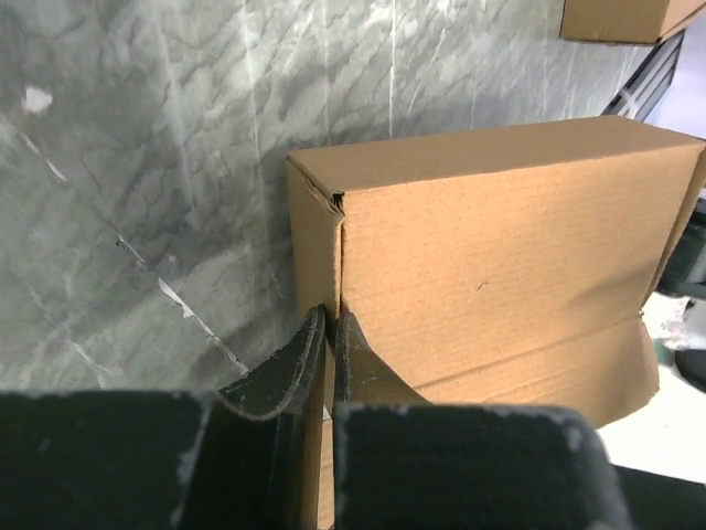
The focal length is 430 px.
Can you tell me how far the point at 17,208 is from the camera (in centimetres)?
11.4

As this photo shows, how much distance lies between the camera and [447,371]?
184 millimetres

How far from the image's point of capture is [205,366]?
18.3 centimetres

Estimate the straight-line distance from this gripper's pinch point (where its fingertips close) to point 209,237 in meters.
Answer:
0.056

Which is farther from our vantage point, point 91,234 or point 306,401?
point 91,234

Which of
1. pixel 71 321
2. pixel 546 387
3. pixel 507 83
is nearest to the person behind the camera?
pixel 71 321

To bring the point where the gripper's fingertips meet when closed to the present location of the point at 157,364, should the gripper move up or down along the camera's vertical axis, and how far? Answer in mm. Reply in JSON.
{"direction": "down", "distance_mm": 20}

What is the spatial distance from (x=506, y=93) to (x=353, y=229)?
0.205 m

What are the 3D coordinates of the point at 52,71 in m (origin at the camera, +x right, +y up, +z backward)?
(-0.076, 0.050, -0.109)

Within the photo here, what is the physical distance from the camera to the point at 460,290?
0.543ft

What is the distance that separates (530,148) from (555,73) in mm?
199

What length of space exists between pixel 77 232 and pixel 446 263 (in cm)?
11.9

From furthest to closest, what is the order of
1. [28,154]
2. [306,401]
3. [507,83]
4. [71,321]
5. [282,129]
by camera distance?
[507,83]
[282,129]
[71,321]
[28,154]
[306,401]

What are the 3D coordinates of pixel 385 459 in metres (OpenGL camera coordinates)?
(0.002, -0.014, -0.031)

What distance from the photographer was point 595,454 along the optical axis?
32 millimetres

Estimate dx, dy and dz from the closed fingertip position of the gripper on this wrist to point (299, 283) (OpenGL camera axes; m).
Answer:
(-0.016, 0.011, -0.031)

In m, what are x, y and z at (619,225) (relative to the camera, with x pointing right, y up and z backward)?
(0.117, 0.018, -0.187)

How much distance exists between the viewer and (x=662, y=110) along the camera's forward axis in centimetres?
60.2

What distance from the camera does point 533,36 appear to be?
10.87 inches

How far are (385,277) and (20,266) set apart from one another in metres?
0.108

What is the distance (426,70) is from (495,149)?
73 mm

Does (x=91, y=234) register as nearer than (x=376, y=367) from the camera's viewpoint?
No

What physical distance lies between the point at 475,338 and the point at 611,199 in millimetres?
80

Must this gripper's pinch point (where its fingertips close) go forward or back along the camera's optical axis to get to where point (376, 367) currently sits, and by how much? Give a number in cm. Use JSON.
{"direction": "back", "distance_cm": 5.7}

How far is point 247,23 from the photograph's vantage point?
140mm

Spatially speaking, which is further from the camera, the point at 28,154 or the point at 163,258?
the point at 163,258

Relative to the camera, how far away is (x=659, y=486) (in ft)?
0.723
